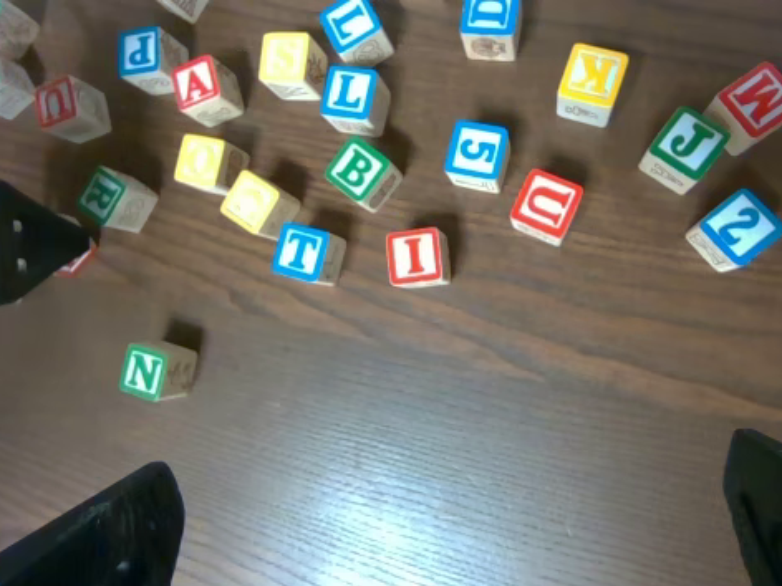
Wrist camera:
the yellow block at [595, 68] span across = 3.0 cm
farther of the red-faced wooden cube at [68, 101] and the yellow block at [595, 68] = the red-faced wooden cube
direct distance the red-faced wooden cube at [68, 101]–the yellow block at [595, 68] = 33.1 cm
